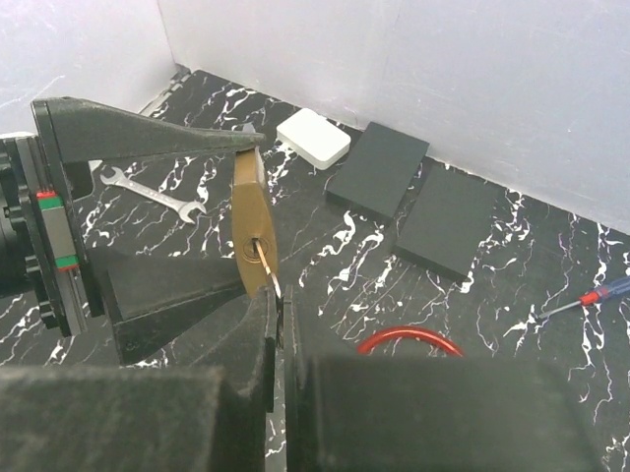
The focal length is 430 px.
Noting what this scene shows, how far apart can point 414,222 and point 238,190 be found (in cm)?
46.2

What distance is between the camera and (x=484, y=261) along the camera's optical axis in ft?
1.949

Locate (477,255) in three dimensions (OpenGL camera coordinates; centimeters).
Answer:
(22.2, -2.7, -59.8)

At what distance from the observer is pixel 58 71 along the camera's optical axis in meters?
0.593

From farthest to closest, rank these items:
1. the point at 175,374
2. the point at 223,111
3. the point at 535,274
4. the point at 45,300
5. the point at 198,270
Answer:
1. the point at 223,111
2. the point at 535,274
3. the point at 198,270
4. the point at 45,300
5. the point at 175,374

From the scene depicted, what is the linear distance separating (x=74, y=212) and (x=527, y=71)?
1.794ft

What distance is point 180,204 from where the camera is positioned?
2.024 ft

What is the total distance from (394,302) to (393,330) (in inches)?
1.63

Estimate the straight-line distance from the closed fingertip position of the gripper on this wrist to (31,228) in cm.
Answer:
8.7

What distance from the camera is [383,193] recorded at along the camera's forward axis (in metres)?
0.618

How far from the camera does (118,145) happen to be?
5.98 inches

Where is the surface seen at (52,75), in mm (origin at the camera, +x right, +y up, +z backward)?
(-377, 231, -587)

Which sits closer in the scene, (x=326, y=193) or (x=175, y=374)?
(x=175, y=374)

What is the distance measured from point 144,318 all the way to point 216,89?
66.0 cm

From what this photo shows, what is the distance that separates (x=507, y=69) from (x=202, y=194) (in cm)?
44.0

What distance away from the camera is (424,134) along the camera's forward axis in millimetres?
669

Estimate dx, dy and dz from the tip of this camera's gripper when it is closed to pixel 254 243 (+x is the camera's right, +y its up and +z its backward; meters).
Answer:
(-0.006, 0.016, -0.018)

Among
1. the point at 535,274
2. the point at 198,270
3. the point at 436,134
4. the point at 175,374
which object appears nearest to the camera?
the point at 175,374

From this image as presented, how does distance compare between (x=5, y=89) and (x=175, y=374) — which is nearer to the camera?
(x=175, y=374)

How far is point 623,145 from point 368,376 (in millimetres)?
643

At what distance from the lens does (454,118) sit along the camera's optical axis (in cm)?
62.4

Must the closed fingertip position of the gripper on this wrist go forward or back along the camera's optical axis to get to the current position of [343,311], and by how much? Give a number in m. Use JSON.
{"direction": "forward", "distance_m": 0.397}

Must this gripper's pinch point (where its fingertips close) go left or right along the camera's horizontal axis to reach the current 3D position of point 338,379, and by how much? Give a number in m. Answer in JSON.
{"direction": "right", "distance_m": 0.019}

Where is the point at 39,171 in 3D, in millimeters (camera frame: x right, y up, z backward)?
(-98, 23, -146)

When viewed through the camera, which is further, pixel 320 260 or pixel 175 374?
pixel 320 260

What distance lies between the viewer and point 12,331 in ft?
1.666

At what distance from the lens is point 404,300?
557 mm
